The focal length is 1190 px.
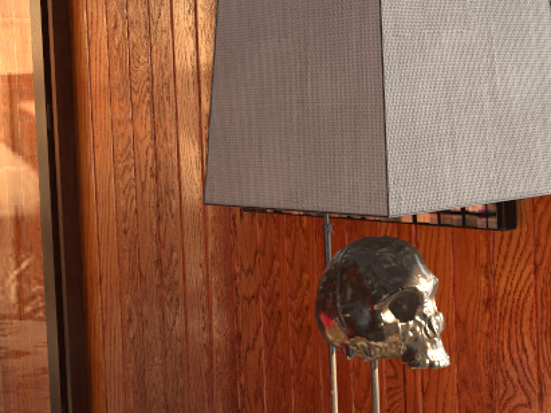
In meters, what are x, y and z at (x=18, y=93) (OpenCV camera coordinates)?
(-0.85, -0.38, 4.05)

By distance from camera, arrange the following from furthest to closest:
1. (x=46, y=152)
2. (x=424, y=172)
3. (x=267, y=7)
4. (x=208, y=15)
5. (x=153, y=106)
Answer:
(x=46, y=152) > (x=153, y=106) > (x=208, y=15) > (x=267, y=7) > (x=424, y=172)

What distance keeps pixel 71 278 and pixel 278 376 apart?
1.01m

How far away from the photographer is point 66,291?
3.95 meters

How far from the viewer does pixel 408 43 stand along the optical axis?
1210 millimetres

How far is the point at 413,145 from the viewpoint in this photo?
1.21 meters

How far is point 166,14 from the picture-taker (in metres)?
3.47

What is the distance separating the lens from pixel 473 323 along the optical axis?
265 cm

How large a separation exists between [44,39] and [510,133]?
2.85 m

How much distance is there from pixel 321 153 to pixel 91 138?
2.68 metres

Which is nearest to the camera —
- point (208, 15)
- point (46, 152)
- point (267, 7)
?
point (267, 7)

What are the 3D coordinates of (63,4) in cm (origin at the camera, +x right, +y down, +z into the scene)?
(-68, -65, 389)

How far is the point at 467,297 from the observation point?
8.73ft

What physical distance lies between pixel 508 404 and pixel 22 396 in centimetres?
211

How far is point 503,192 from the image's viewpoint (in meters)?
1.29

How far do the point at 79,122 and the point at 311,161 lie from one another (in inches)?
108

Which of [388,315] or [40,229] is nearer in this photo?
[388,315]

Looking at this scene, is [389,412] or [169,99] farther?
[169,99]

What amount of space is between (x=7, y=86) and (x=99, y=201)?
0.56 m

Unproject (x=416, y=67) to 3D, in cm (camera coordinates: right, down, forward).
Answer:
(15, -14, 122)

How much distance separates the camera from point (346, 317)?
1389 millimetres

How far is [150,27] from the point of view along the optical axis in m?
3.55

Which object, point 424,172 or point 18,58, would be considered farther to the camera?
point 18,58
